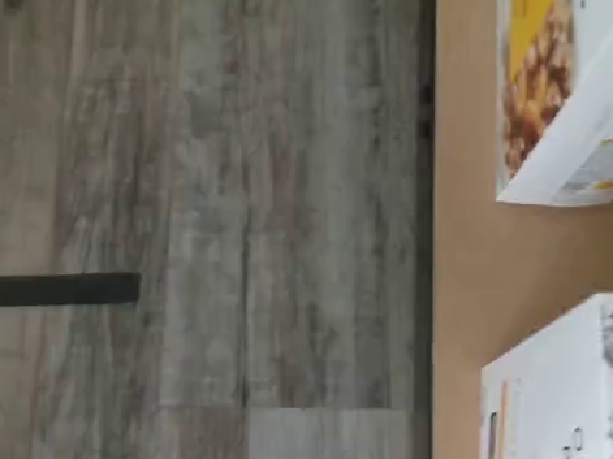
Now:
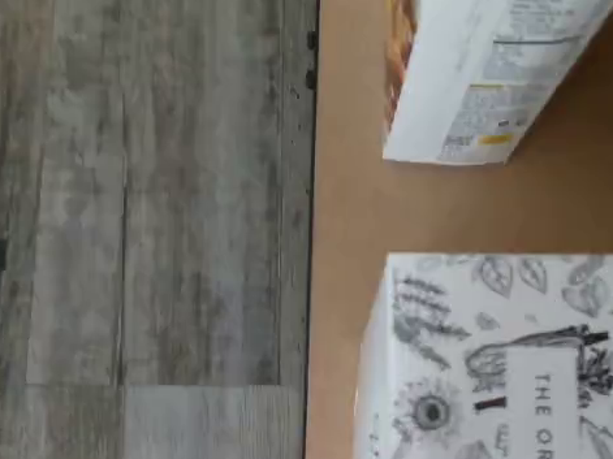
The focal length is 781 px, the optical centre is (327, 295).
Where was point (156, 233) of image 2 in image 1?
[274, 267]
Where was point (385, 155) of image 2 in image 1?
[499, 197]
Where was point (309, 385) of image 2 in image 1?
[434, 407]
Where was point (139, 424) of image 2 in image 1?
[262, 443]
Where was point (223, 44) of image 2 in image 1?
[331, 95]
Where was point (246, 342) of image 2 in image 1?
[358, 368]
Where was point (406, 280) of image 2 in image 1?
[612, 315]
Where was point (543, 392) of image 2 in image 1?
out of view
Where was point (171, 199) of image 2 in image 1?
[286, 236]
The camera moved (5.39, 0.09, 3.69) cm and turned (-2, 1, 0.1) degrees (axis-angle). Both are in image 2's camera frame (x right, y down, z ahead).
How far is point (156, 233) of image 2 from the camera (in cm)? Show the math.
Match in image 1: (274, 267)
Lens distortion: small
Without the rotation = (274, 267) rotated by (2, -1, -0.1) degrees = (260, 240)
Parallax in x = 260 - 156 = 104 px
Pixels from centre = 260 - 327 = -67 px
Depth = (focal length * move right - pixels from centre * move ahead) / parallax = (781 * 5.39 - (-67) * 3.69) / 104 = (4209.59 - (-247.23)) / 104 = 4456.82 / 104 = 42.9 cm
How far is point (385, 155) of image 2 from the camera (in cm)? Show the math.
Match in image 1: (499, 197)
Lens distortion: small
Without the rotation = (499, 197) rotated by (2, -1, -0.1) degrees = (485, 169)
Parallax in x = 485 - 385 = 100 px
Pixels from centre = 485 - 327 = 158 px
Depth = (focal length * move right - pixels from centre * move ahead) / parallax = (781 * 5.39 - 158 * 3.69) / 100 = (4209.59 - 583.02) / 100 = 3626.57 / 100 = 36.3 cm
